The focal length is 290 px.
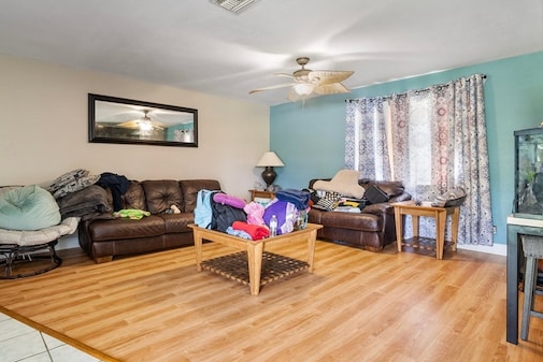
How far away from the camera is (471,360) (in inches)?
65.9

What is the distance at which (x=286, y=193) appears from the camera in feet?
9.20

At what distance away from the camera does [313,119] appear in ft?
17.9

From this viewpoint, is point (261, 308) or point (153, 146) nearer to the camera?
point (261, 308)

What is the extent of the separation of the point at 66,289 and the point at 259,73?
10.7ft

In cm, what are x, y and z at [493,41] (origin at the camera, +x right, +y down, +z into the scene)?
(223, -143, 313)

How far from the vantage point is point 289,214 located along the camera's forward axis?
2.70 metres

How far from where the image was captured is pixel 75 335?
5.55ft

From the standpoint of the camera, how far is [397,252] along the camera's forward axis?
12.3ft

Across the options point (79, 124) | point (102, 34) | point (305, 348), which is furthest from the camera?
point (79, 124)

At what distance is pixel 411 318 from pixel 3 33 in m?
4.22

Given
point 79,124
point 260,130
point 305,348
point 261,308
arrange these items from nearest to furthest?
1. point 305,348
2. point 261,308
3. point 79,124
4. point 260,130

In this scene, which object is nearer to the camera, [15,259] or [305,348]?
[305,348]

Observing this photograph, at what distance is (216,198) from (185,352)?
137 cm

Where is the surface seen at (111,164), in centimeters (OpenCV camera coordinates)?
(-225, -23, 392)

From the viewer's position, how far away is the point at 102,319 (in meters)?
1.89

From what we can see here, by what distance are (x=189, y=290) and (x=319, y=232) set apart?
7.64ft

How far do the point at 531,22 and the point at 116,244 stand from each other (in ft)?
14.8

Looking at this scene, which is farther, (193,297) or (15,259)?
(15,259)

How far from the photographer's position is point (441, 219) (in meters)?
3.48

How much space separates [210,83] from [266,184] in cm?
236

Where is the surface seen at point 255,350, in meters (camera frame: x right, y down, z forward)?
(-0.10, 0.94, 1.65)

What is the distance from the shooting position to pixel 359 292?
2503 mm
